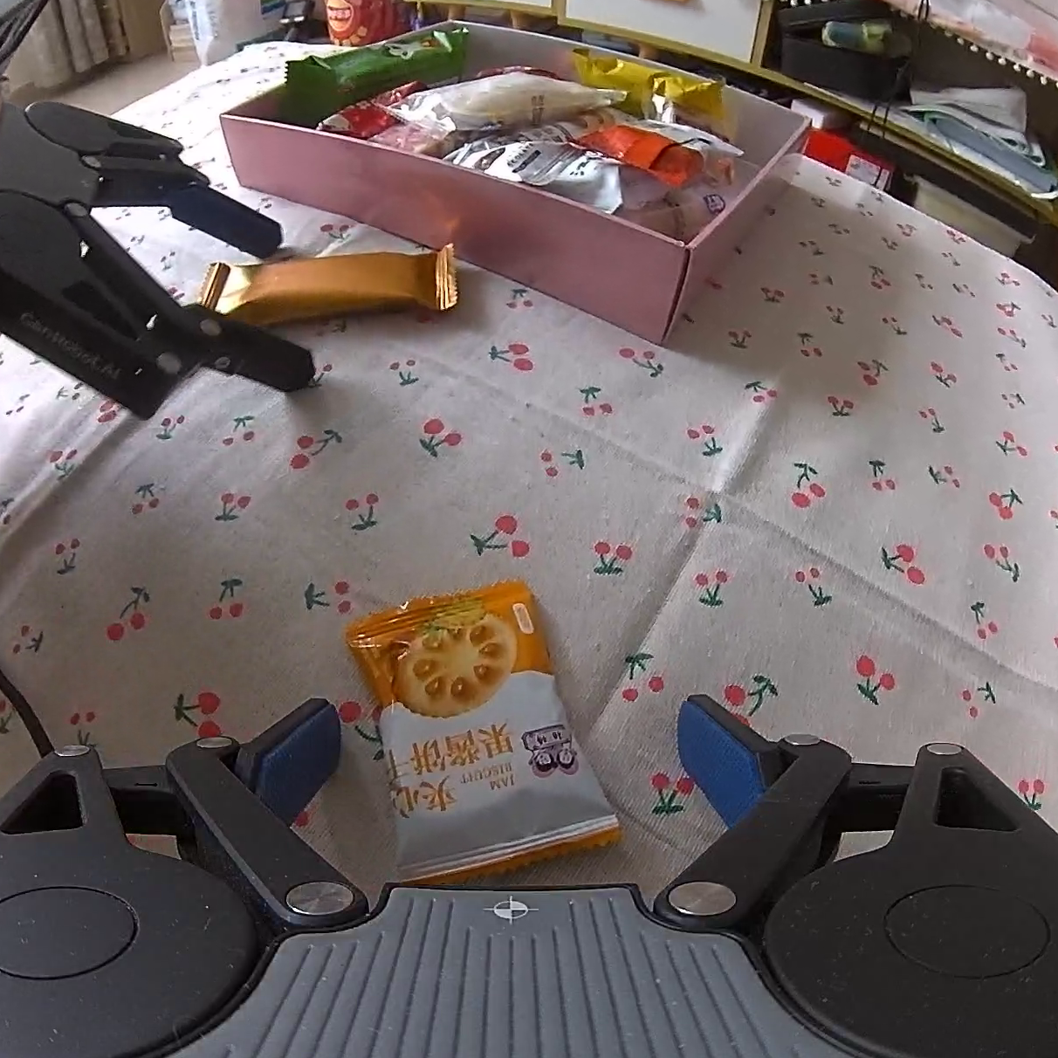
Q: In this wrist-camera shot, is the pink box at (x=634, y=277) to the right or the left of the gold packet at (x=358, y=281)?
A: Right.
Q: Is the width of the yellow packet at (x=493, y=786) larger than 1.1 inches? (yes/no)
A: Yes.
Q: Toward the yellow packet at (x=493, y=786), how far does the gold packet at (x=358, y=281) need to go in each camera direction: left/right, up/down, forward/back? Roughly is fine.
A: 2 inches right, then 6 inches down, then 3 inches back.
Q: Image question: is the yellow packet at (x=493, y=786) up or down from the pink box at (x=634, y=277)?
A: Down.
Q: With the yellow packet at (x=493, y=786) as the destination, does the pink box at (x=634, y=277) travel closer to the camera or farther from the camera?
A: Closer.
